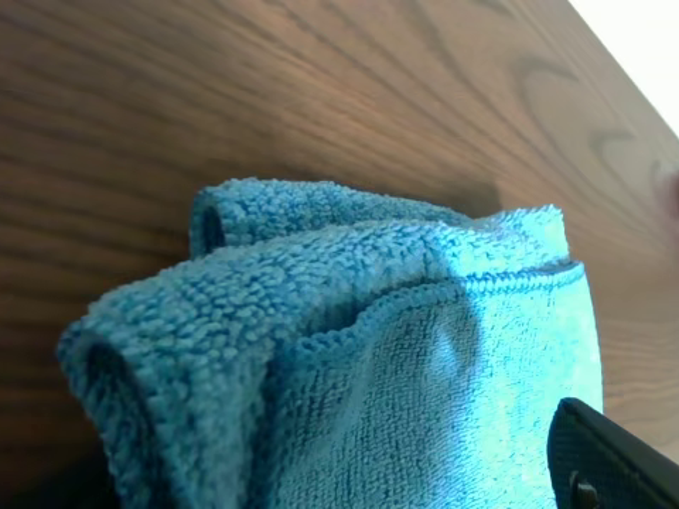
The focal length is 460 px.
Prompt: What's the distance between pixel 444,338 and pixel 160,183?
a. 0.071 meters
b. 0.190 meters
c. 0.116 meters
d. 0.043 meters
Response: a

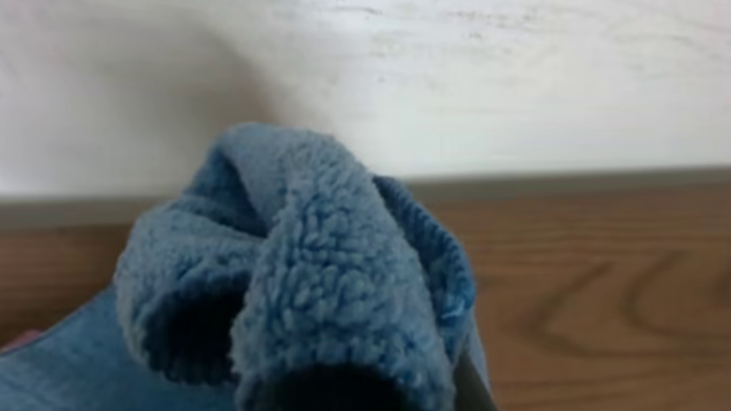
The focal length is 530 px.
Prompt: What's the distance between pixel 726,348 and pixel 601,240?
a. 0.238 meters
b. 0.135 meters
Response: b

